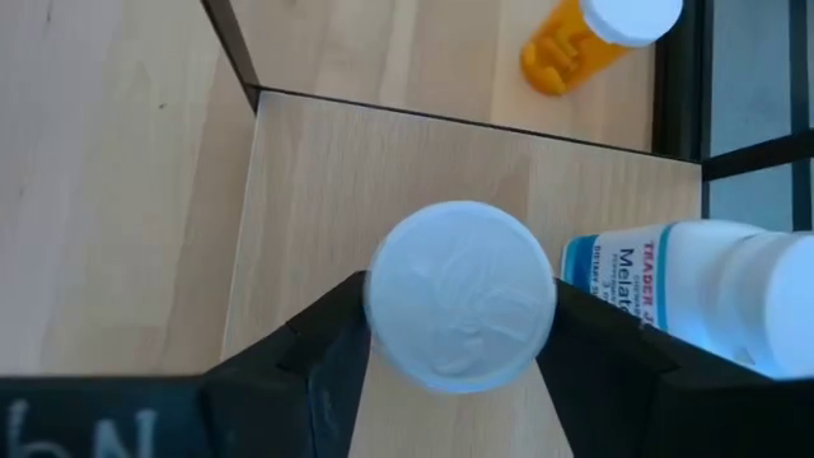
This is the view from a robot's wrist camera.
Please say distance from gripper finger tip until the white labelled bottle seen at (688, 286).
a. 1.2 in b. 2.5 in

b. 2.5 in

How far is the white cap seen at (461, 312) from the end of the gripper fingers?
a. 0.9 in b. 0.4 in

a. 0.9 in

